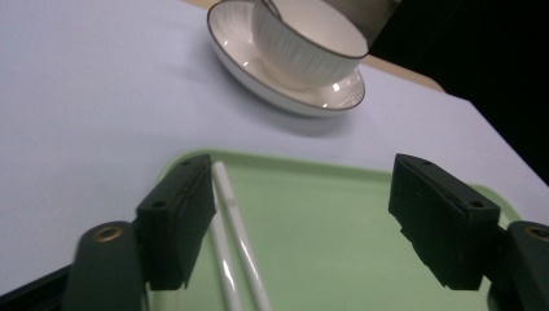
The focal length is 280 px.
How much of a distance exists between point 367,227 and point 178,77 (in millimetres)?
197

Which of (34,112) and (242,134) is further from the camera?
(242,134)

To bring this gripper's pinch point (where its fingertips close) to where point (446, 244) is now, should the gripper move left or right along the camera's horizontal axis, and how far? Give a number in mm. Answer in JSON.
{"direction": "right", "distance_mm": 35}

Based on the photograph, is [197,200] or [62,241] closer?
[197,200]

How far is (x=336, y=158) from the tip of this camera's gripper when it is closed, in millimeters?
155

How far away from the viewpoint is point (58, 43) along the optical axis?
20.5cm

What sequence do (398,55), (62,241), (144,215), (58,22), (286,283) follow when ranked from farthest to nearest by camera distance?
(398,55), (58,22), (286,283), (62,241), (144,215)

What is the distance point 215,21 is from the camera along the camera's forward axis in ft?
0.916

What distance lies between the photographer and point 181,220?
0.220 ft

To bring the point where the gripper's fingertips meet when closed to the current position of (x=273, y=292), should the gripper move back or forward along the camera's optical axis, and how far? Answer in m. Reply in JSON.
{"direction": "forward", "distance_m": 0.040}

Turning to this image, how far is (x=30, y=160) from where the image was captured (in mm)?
146

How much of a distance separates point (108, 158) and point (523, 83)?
1.398 meters

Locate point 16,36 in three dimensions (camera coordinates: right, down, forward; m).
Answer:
(-0.178, -0.082, 0.193)

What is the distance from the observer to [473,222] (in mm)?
66

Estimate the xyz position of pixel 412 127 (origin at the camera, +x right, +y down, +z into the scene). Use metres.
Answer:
(0.185, -0.038, 0.377)

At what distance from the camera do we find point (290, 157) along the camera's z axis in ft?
0.773

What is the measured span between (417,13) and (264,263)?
4.667 feet

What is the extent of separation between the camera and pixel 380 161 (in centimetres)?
29.1

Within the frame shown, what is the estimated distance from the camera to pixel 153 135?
19.0cm

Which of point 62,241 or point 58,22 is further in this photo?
point 58,22

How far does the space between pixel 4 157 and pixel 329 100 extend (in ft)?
0.833

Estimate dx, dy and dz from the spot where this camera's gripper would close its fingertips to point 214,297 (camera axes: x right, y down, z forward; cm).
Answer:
(-4.0, 6.3, 2.5)

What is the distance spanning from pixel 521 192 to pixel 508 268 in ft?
1.489

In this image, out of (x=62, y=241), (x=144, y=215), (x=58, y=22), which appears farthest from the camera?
(x=58, y=22)

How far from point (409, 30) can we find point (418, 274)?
1.364 m

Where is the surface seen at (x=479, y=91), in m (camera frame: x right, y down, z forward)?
(0.884, -0.277, 1.203)

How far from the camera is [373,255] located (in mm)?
200
